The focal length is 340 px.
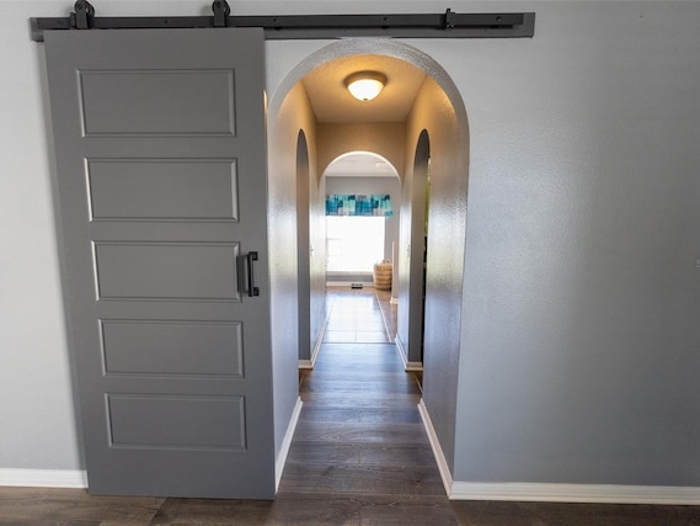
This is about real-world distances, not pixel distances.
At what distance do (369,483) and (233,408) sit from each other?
82cm

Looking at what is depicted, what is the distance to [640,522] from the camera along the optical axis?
1.57 metres

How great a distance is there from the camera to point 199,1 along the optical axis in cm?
142

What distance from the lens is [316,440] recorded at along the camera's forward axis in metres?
2.10

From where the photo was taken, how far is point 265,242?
149cm

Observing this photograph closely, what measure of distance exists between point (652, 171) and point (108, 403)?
2708mm

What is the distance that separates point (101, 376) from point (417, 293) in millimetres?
2404

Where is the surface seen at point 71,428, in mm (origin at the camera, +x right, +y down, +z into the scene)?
(-1425, 843, 1710)

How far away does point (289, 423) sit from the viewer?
214cm

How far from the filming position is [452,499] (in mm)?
1668

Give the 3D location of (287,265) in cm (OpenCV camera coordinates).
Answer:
(-39, 1, 207)

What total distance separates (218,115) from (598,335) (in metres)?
1.98

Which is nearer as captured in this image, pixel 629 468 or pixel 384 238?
pixel 629 468

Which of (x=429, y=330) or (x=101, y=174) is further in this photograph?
(x=429, y=330)

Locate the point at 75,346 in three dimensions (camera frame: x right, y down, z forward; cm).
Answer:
(-128, 39, 156)

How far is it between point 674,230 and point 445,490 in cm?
162

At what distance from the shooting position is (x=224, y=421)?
1.61m

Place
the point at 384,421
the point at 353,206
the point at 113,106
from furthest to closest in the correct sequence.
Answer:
1. the point at 353,206
2. the point at 384,421
3. the point at 113,106

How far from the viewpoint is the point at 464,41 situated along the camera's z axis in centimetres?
144

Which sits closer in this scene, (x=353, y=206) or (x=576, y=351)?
(x=576, y=351)

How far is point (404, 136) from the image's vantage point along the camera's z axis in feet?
11.2

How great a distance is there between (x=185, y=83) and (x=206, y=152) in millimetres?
290

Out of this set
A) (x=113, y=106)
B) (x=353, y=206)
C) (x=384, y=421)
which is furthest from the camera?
(x=353, y=206)
